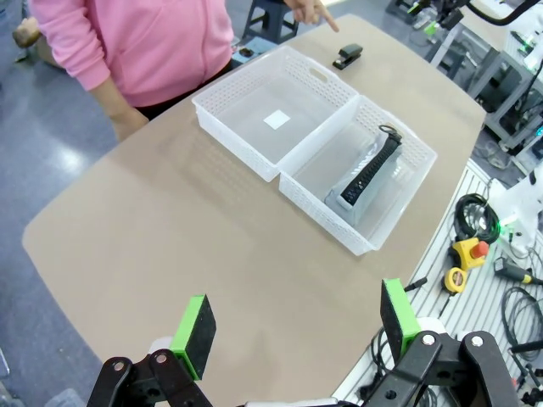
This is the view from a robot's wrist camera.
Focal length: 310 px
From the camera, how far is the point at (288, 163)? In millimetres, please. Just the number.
523

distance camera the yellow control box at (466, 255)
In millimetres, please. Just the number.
673

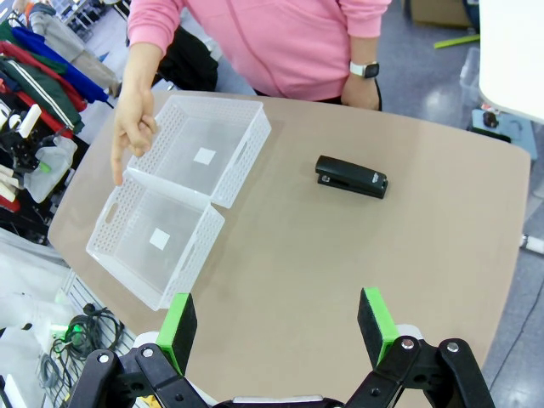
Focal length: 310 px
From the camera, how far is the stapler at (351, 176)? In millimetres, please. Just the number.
467

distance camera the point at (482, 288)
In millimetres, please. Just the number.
364

